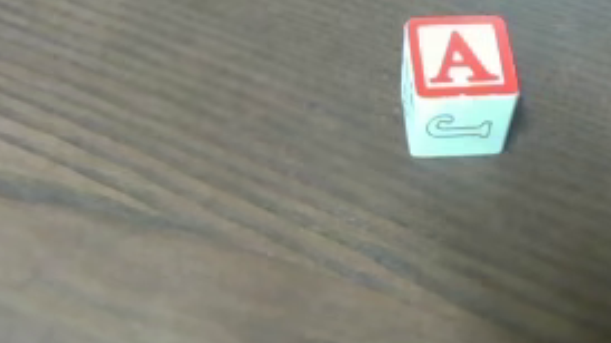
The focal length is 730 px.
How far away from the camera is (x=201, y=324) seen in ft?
0.66

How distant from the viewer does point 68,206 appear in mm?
225

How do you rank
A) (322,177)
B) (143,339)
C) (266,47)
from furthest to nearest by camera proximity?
1. (266,47)
2. (322,177)
3. (143,339)

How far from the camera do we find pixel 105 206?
224 millimetres

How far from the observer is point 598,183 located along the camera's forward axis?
0.22 metres

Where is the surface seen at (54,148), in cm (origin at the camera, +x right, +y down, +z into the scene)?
(-7.5, -0.6, 23.6)

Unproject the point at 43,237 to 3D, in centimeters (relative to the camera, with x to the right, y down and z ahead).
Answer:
(-7.4, 2.0, 22.0)

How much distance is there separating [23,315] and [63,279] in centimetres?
1.4

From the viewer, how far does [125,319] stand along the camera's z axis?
0.20m

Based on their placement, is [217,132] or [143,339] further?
[217,132]

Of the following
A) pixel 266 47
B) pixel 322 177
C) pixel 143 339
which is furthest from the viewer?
pixel 266 47

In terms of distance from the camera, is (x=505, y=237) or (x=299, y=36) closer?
(x=505, y=237)

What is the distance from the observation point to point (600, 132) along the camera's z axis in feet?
0.74

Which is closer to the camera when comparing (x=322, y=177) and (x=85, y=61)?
(x=322, y=177)

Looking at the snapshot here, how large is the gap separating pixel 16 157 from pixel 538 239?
6.26 inches

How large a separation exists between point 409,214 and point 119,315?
87 mm

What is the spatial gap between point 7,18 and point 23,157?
57mm

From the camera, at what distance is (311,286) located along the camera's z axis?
0.21 meters

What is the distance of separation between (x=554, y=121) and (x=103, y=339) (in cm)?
15.1

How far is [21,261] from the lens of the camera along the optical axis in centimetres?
21.6

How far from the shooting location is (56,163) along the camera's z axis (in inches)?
9.16

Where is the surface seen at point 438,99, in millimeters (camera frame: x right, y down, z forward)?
(37, -20, 202)

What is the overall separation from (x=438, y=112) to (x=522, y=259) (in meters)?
0.05
